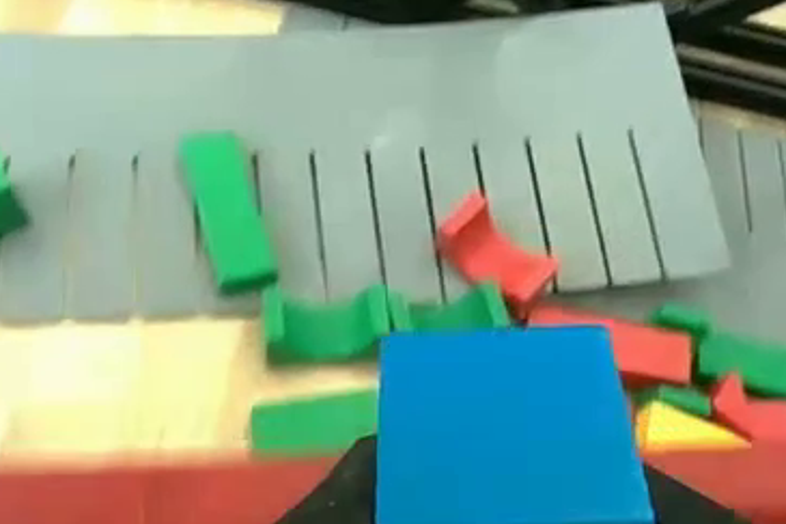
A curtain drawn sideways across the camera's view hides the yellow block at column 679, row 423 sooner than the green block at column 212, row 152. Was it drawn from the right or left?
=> Right.
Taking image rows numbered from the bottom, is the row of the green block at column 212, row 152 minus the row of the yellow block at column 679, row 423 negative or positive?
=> Positive.
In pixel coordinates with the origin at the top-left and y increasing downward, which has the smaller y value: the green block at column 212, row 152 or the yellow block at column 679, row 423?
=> The green block.
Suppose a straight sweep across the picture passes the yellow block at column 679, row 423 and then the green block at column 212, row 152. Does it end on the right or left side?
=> Left.
